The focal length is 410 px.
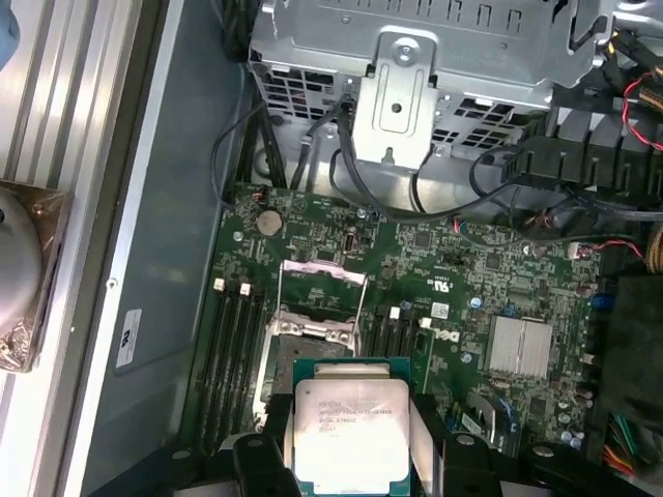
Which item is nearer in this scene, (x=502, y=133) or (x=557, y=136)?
(x=557, y=136)

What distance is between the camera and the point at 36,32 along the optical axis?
1.217 feet

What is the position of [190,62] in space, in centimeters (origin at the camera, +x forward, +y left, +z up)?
(22.2, 7.5, 10.4)

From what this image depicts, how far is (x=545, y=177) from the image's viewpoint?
25.7 centimetres

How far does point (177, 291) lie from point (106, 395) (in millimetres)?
85

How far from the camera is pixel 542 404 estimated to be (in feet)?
1.039

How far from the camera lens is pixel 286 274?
328 mm

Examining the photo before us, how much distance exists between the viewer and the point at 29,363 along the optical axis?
345 mm

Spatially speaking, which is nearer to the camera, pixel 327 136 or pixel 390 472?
pixel 390 472

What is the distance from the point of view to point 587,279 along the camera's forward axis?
1.063 ft

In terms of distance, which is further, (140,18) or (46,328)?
(46,328)

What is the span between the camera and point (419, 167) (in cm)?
25.0

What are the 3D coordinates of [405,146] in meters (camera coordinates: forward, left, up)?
(0.251, -0.047, 0.065)

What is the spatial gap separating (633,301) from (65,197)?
0.449 m

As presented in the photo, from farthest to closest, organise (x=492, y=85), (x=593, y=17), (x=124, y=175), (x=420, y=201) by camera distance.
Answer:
1. (x=420, y=201)
2. (x=492, y=85)
3. (x=593, y=17)
4. (x=124, y=175)

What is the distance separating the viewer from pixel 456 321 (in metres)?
0.324

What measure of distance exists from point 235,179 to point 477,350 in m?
0.240

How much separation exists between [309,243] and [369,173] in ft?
0.262

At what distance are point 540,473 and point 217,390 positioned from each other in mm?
266

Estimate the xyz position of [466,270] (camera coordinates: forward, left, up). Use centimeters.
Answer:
(32.6, -10.9, -1.4)

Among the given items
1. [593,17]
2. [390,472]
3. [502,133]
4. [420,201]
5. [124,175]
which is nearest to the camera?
[390,472]

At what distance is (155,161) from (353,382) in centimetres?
13.7

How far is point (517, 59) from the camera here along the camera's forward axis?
25.4cm
